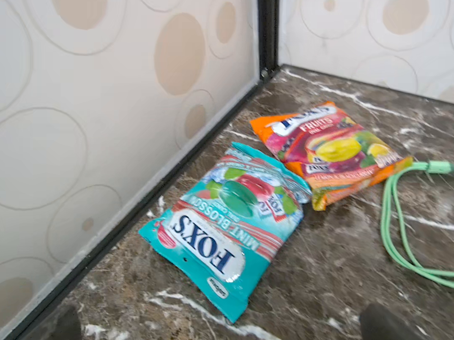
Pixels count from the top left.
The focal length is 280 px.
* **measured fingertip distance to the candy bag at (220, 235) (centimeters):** 19.5
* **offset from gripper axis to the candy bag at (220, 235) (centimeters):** 0.5 right, 10.5 down
